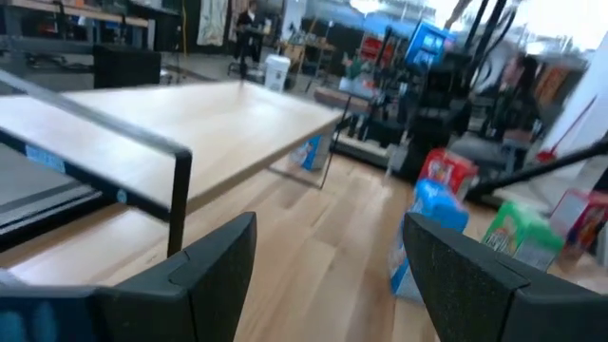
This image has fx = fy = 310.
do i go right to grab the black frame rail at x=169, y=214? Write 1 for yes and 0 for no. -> 0
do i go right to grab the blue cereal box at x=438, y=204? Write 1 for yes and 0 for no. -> 1
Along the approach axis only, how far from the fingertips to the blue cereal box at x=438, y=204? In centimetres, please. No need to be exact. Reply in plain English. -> Projected onto the approach axis, the distance from the fingertips to the blue cereal box at x=438, y=204 comes to 19 centimetres.
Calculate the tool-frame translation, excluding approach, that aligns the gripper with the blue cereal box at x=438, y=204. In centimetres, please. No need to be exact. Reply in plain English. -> Aligning the claw with the blue cereal box at x=438, y=204 in the gripper's own frame takes 13 centimetres to the right and 8 centimetres down.
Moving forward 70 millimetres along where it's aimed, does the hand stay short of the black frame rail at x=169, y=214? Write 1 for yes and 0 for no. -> 0
